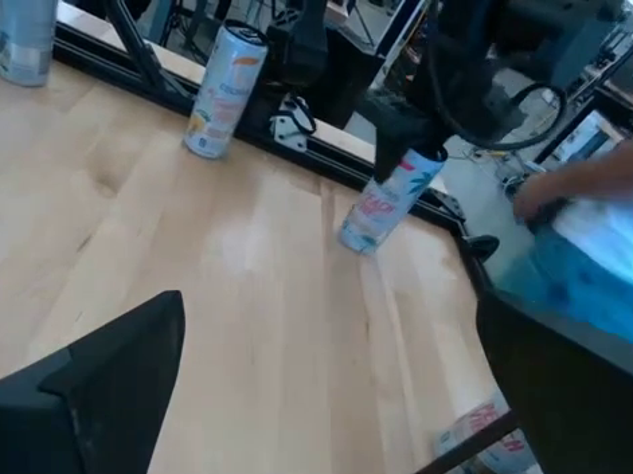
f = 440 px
How far to the left or right of where the gripper is pointing is the can @ (238, 55)?
Left by 63mm.
left or right of the jaws: the canned beverage @ (387, 200)
Right.
Which way, up or down in its own camera frame, should the end effector shift to point directly at the can @ (238, 55)?
Up.
Along the approach direction, how far must the gripper still advance to reach the can @ (238, 55)?
416mm.
